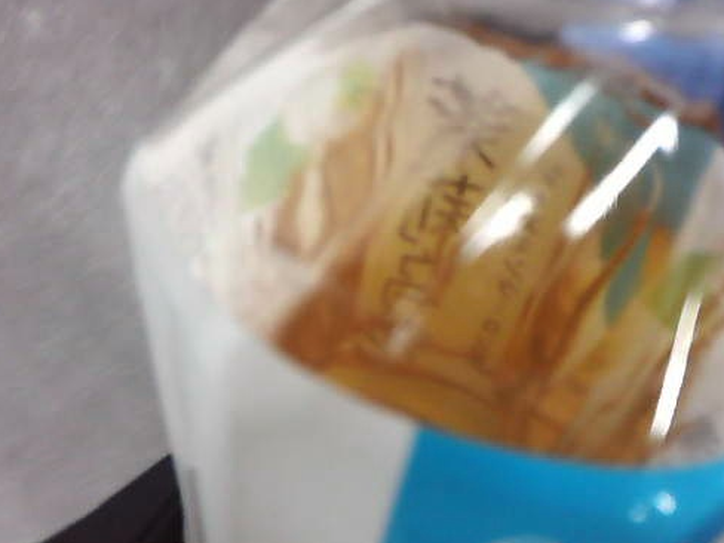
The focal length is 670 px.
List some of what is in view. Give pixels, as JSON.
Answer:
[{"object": "held bottle", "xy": [491, 359]}]

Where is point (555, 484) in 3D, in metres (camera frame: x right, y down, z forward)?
(0.027, 0.030, 0.095)

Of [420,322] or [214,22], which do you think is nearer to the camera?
[420,322]

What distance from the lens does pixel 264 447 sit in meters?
0.10

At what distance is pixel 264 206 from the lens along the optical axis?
0.24 metres

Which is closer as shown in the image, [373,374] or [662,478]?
[662,478]

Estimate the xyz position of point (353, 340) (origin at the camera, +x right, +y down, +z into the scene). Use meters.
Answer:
(-0.002, 0.020, 0.194)

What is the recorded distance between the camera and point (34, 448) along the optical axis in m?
0.33

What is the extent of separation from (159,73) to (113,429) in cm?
16.9

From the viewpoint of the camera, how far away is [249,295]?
0.703 feet

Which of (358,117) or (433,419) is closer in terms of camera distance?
(433,419)

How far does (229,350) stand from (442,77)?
0.402 feet

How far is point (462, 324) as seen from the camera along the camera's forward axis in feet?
0.66

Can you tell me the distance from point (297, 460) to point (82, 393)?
10.87 inches

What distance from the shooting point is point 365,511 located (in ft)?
0.23

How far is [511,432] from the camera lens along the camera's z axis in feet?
0.60

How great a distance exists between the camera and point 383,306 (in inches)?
7.98

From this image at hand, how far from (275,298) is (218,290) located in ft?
0.07
